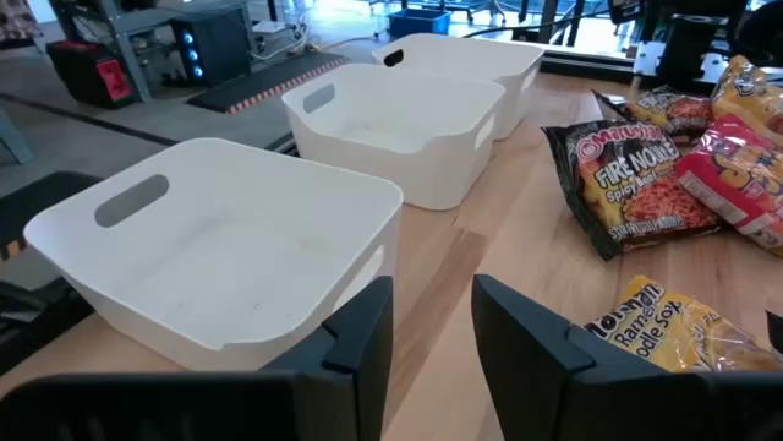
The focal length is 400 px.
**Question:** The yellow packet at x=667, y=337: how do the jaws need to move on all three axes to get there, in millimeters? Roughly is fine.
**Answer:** right 136; down 74; forward 82

